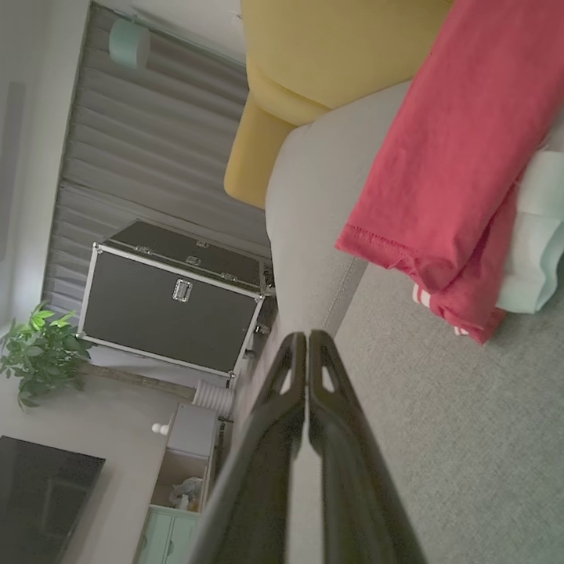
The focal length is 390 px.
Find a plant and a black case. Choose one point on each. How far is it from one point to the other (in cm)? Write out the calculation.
Plant: at (41, 352), depth ≈ 296.2 cm
Black case: at (170, 298), depth ≈ 269.1 cm
Gap in the image plane ≈ 118.4 cm
Depth gap = 296.2 − 269.1 = 27.1 cm
Distance = √(gap in the image plane² + depth gap²) = √(118.4² + 27.1²) = 121.5 cm
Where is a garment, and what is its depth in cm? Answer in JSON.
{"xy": [475, 149], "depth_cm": 17.4}
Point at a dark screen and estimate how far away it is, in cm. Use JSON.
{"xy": [12, 501], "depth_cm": 224.1}
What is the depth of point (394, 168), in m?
0.216
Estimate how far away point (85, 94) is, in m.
3.147
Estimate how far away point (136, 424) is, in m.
3.244
